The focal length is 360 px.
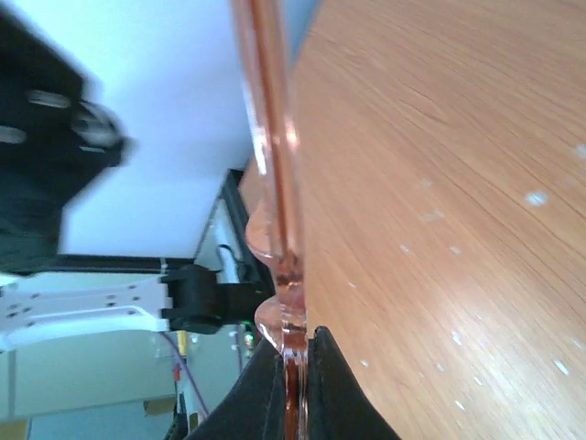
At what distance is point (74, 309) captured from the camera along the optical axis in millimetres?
434

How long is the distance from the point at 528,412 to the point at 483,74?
0.817ft

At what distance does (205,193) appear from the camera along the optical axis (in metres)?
0.774

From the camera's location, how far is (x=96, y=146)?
16.9 centimetres

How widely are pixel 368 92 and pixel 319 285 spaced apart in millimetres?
236

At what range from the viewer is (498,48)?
27.7 centimetres

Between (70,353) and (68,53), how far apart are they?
101.0 cm

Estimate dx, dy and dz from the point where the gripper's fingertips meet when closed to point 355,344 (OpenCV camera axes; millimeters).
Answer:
(66, 101, 285)

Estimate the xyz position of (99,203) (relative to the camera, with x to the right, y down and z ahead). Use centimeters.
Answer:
(-38.0, -2.8, 70.0)

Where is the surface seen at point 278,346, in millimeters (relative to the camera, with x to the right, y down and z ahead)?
(-3, 28, 78)

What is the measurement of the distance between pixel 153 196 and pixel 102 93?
0.228 metres

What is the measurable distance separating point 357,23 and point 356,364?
1.293 ft

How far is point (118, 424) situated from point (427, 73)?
9.589ft

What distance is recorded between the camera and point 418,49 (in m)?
0.345

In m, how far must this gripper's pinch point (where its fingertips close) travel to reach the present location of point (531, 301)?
0.217

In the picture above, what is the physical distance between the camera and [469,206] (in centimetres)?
28.6

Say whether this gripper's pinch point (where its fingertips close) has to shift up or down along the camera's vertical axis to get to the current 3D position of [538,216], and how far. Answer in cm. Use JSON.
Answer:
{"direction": "up", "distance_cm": 3.4}

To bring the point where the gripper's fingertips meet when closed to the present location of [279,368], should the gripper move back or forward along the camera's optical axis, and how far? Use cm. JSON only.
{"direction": "back", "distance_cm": 2.7}

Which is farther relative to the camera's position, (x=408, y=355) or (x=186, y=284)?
(x=186, y=284)

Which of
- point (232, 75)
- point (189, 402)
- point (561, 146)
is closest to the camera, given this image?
point (561, 146)

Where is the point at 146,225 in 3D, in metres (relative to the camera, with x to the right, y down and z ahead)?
(-0.317, 0.017, 0.779)

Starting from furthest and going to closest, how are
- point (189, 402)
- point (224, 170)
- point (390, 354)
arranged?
point (189, 402)
point (224, 170)
point (390, 354)

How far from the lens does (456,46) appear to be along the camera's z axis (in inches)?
12.18

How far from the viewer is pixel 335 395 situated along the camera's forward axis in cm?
5.9

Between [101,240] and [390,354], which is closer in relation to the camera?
[390,354]

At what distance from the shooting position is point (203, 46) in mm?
571

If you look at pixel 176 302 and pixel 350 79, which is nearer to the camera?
pixel 350 79
